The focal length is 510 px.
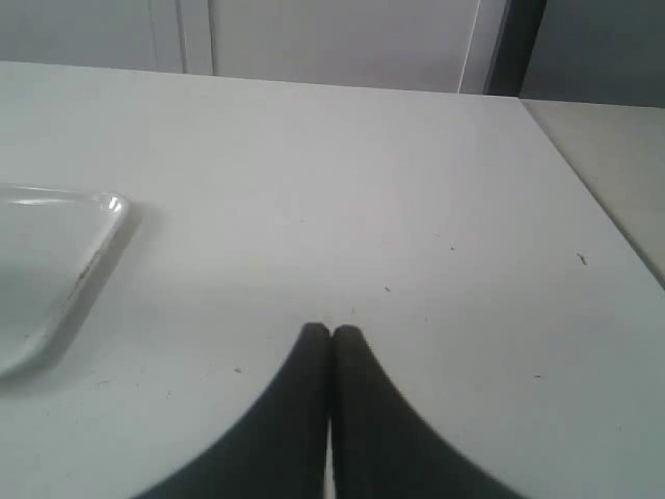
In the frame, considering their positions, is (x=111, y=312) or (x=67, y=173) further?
(x=67, y=173)

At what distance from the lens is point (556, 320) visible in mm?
356

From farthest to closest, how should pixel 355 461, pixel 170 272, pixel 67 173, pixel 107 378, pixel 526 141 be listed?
pixel 526 141 → pixel 67 173 → pixel 170 272 → pixel 107 378 → pixel 355 461

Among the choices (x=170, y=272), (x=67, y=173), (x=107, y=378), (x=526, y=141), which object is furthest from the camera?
(x=526, y=141)

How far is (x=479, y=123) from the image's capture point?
621mm

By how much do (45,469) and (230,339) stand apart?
0.379ft

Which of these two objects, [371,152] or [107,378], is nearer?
[107,378]

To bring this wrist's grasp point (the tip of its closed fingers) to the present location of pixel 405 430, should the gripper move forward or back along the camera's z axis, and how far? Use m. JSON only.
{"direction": "back", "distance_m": 0.044}

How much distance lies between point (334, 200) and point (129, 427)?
25.6 centimetres

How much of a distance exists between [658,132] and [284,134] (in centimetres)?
45.9

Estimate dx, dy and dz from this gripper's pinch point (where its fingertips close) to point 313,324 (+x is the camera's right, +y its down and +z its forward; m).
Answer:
(-0.012, 0.035, 0.220)

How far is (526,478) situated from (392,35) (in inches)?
29.88

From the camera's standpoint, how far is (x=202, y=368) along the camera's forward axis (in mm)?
308

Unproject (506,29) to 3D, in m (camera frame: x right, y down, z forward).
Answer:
(0.292, -0.326, 0.864)

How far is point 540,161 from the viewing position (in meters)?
0.549

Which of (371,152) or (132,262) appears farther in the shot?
(371,152)

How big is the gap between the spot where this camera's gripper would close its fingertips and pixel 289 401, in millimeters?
38

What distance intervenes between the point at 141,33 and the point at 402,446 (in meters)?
0.952

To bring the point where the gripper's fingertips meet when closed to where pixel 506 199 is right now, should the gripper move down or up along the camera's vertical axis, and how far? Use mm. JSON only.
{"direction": "up", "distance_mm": 56}

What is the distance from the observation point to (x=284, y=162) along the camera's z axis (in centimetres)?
51.9

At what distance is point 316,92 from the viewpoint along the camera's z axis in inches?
26.71

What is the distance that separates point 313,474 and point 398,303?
0.995 ft

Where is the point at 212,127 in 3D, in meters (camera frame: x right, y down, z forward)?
(-0.134, -0.109, 0.577)

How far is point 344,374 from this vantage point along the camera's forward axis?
9.3cm

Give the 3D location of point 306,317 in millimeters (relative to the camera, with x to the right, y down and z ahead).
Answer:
(-17, 63, 346)

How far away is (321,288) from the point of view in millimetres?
370

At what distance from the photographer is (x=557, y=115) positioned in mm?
662
